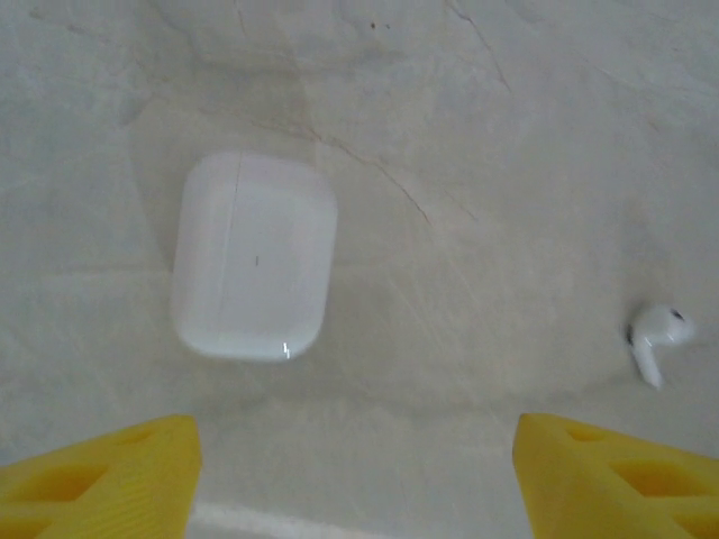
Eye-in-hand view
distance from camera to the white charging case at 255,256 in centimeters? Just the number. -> 12.2
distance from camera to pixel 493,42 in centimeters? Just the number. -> 15.1
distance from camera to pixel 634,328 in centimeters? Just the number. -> 17.1
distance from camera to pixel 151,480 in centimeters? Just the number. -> 7.2
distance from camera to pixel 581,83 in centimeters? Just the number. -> 16.0
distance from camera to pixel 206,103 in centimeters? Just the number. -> 13.4
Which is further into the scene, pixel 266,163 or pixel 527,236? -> pixel 527,236
